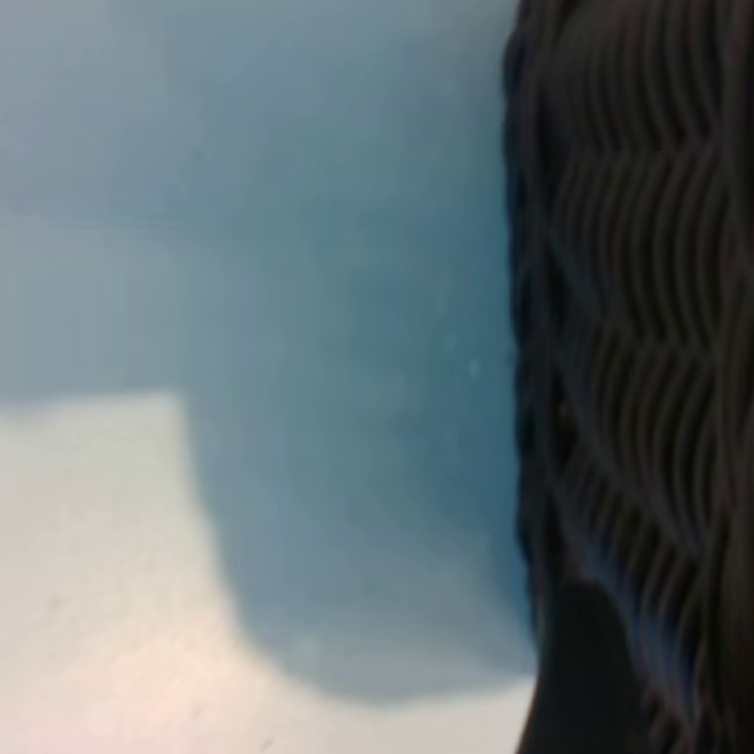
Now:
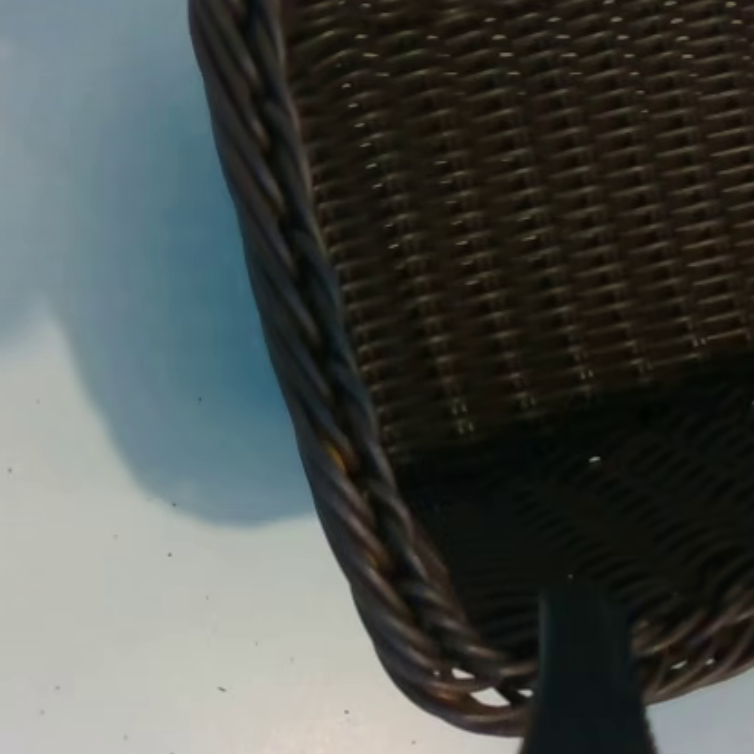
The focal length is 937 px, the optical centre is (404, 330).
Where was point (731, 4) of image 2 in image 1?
out of view
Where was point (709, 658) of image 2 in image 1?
out of view
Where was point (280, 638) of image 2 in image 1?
out of view
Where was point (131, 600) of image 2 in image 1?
out of view
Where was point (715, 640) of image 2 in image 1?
out of view
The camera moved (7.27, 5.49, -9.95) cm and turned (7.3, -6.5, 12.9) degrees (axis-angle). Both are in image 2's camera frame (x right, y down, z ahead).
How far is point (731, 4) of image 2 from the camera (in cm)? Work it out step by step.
Match in image 1: out of view, so can't triangulate
Depth: about 32.6 cm
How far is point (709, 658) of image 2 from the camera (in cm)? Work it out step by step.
Match in image 1: out of view, so can't triangulate
Depth: about 22.9 cm
